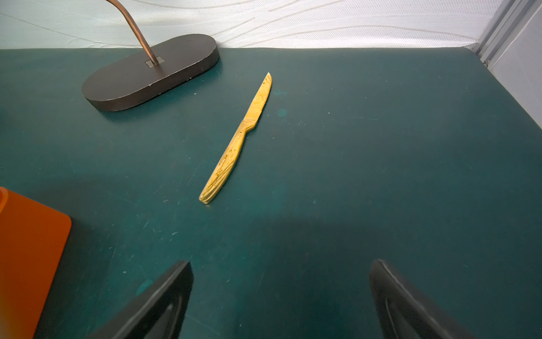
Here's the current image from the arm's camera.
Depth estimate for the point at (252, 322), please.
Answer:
13.8 cm
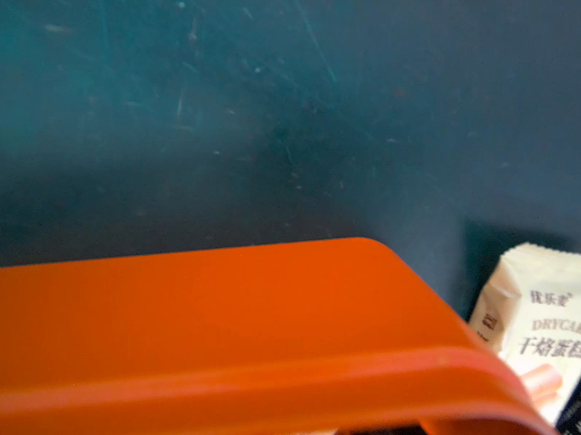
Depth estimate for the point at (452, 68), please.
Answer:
7.9 cm
